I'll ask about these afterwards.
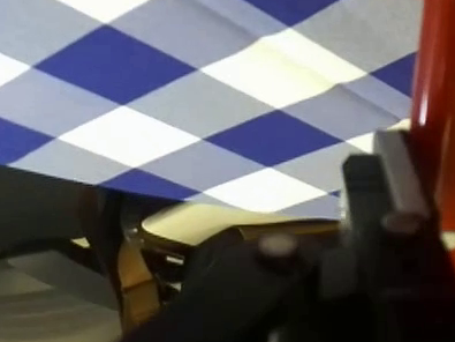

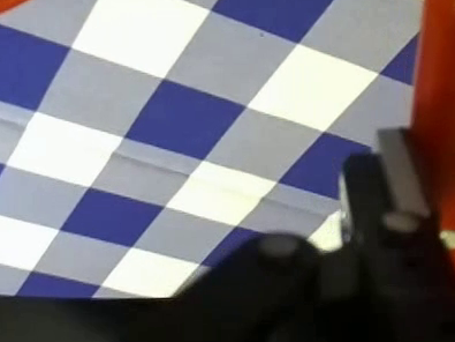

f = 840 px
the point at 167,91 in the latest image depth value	37 centimetres.
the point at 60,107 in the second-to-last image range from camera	34 centimetres.
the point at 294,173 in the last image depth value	41 centimetres.
